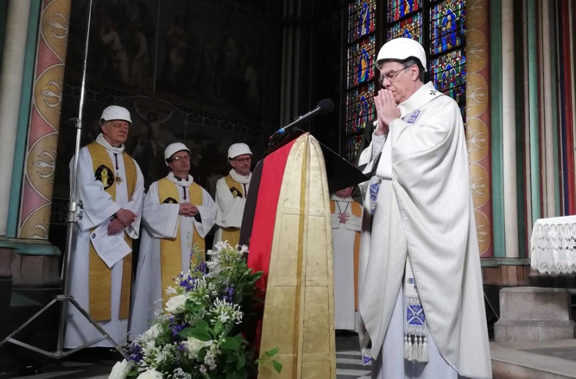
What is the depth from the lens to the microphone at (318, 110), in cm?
243.9
